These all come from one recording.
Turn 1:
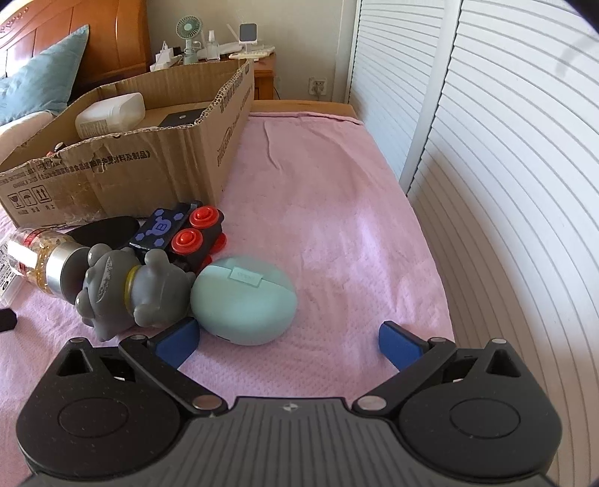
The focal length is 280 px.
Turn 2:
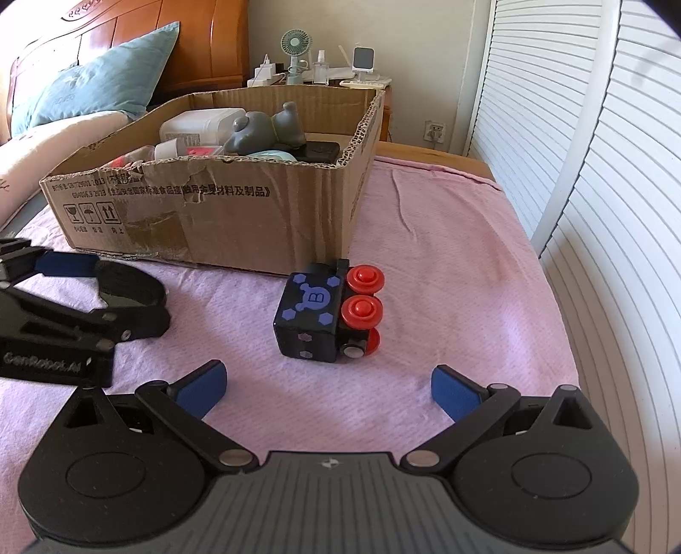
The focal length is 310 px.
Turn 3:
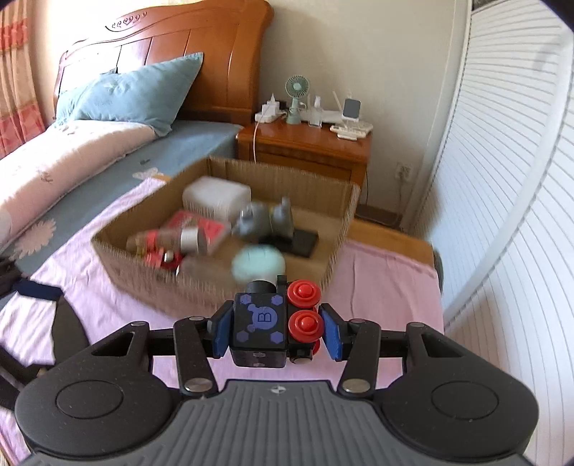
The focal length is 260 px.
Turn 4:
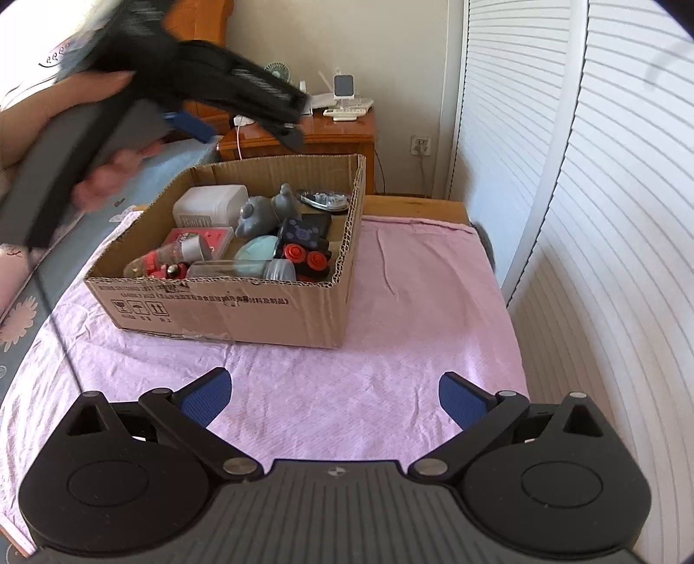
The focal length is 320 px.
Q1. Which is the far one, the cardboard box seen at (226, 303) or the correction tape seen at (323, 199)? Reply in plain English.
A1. The correction tape is the farther one.

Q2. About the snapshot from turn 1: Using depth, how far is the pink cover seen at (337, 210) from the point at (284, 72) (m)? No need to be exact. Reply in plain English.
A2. Close to 1.14m.

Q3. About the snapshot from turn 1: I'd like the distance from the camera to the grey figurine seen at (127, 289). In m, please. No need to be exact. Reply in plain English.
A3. I'd say 0.12m.

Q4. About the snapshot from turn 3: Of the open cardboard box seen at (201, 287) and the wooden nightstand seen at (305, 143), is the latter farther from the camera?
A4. yes

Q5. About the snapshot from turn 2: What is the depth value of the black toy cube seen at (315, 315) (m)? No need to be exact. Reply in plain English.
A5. Roughly 0.14m.

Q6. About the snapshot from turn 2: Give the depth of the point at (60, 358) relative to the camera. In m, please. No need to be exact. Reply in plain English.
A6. Approximately 0.08m.

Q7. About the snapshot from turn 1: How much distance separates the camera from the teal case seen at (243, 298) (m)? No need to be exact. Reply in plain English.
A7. The depth is 0.14m.

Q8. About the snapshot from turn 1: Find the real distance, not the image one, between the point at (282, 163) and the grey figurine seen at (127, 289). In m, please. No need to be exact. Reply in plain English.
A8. That's roughly 0.18m.

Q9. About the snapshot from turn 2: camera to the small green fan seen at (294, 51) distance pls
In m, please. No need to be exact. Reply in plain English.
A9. It's about 0.81m away.

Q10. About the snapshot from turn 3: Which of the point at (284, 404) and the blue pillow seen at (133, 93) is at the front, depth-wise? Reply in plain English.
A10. Pretty sure it's the point at (284, 404).

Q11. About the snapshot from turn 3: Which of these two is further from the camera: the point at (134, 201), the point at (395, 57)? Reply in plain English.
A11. Probably the point at (395, 57).

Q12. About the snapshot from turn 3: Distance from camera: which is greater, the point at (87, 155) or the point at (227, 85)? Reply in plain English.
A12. The point at (227, 85) lies farther out.

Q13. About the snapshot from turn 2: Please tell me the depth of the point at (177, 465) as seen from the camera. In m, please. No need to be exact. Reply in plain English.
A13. It's about 0.05m away.

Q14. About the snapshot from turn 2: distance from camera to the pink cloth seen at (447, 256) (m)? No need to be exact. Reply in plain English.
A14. Somewhere near 0.21m.

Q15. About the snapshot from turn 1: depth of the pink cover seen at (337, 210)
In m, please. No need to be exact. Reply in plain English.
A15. 0.21m from the camera.

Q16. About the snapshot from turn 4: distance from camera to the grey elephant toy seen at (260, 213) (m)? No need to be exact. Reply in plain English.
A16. It's 0.32m away.

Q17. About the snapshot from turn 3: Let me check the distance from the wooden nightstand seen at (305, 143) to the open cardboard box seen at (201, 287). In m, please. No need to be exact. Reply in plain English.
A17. approx 0.76m

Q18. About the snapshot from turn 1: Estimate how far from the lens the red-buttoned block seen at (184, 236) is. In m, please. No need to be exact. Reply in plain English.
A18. 0.16m, roughly.

